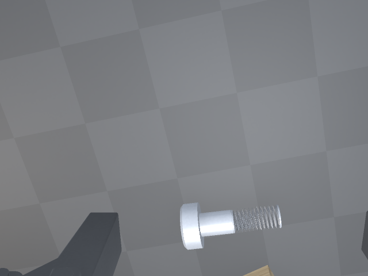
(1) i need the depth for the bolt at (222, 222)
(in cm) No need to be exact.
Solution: The depth of the bolt at (222, 222) is 13 centimeters.
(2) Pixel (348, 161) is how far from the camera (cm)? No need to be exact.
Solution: The camera is separated from pixel (348, 161) by 13 centimeters.
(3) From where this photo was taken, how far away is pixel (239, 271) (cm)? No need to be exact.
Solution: The depth of pixel (239, 271) is 15 centimeters.
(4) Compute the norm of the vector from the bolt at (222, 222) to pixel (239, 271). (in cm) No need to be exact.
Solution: Measured point to point, the bolt at (222, 222) and pixel (239, 271) are 3 centimeters apart.
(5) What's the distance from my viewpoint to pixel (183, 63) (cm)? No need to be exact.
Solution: Pixel (183, 63) lies at roughly 12 centimeters from the camera.
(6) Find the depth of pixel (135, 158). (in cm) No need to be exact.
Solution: Along the camera's viewing axis, pixel (135, 158) is 13 centimeters out.
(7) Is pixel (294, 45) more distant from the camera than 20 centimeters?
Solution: no
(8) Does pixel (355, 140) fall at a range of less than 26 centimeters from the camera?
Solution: yes
